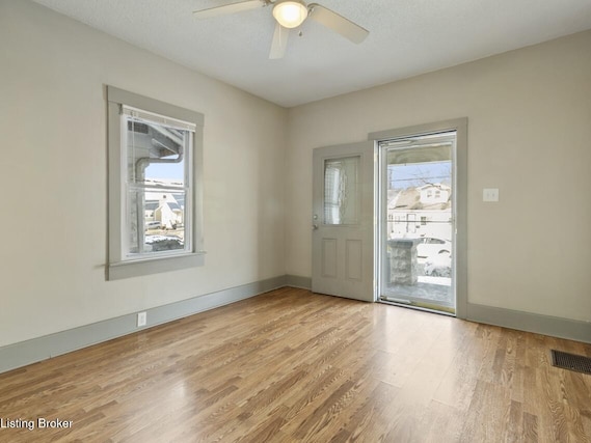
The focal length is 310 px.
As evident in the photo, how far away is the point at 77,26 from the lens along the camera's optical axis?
8.42ft

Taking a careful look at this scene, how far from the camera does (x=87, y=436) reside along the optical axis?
5.09ft

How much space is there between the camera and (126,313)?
9.50 feet

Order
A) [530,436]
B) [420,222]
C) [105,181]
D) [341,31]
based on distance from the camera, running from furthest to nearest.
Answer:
[420,222] > [105,181] > [341,31] > [530,436]

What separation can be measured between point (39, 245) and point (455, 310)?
4.03 meters

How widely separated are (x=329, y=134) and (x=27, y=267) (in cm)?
367

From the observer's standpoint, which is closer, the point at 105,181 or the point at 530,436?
the point at 530,436

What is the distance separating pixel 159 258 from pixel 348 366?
213 centimetres

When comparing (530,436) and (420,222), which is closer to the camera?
(530,436)

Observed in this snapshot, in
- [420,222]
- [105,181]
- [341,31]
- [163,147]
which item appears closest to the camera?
[341,31]

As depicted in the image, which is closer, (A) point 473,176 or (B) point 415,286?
(A) point 473,176

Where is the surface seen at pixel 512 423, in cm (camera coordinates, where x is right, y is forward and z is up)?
(119, 170, -111)

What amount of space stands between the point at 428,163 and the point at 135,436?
3846 millimetres

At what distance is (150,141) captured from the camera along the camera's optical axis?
3.12m

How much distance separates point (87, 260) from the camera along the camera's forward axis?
264cm

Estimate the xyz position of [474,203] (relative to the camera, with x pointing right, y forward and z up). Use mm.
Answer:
(1915, 3314, 190)

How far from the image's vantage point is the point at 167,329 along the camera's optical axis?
303 centimetres

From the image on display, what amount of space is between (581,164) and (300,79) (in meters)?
2.96

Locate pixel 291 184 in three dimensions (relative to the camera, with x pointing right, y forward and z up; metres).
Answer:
(-0.07, 4.80, 0.59)

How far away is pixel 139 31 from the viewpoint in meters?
2.73

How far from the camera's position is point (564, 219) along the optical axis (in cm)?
286

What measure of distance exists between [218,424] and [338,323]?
1.80 m

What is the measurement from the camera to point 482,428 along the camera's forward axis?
1654 millimetres
